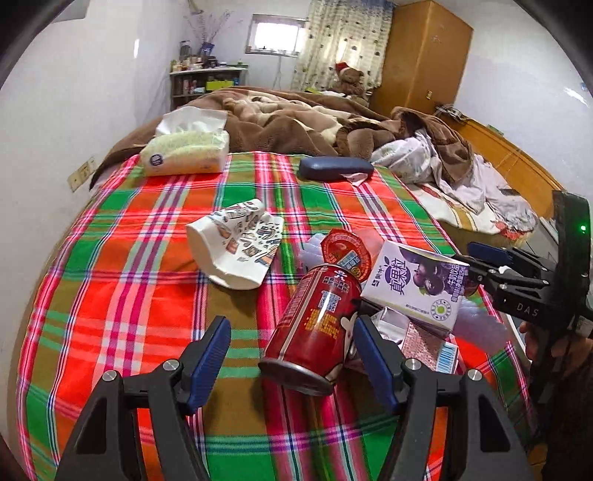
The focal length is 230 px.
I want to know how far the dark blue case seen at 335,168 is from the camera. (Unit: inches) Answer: 14
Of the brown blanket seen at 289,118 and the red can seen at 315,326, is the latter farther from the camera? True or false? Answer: false
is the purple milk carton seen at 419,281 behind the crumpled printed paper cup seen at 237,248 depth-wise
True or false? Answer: false
